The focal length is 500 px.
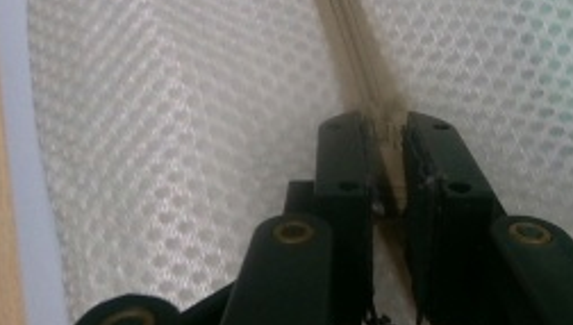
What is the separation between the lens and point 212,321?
67mm

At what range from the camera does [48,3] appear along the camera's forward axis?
134 mm

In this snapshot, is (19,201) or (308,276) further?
(19,201)

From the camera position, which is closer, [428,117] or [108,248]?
[428,117]

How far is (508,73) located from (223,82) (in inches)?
2.80

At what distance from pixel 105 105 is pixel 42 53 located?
0.024 meters

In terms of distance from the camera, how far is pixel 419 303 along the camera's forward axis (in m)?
0.080

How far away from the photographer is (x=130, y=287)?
0.112 metres

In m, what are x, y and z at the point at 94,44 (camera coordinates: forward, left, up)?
(0.129, 0.049, 0.030)

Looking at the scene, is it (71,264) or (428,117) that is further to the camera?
(71,264)

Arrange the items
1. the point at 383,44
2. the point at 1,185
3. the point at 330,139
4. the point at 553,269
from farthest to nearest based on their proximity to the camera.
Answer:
the point at 1,185
the point at 383,44
the point at 330,139
the point at 553,269

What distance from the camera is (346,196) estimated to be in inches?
2.99

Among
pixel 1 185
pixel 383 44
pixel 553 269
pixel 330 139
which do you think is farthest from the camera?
pixel 1 185

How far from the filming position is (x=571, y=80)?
0.380ft

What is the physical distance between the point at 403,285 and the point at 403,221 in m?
0.012

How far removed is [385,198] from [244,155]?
0.031 meters

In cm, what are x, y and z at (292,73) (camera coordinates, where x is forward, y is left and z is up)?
(11.2, -0.2, 2.0)

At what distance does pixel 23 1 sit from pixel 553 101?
0.141 meters

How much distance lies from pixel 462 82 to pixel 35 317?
121mm

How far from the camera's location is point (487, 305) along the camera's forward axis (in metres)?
0.071

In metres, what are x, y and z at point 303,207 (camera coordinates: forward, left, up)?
(0.081, -0.003, -0.007)

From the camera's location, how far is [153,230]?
4.75 inches

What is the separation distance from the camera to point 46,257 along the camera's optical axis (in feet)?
0.413
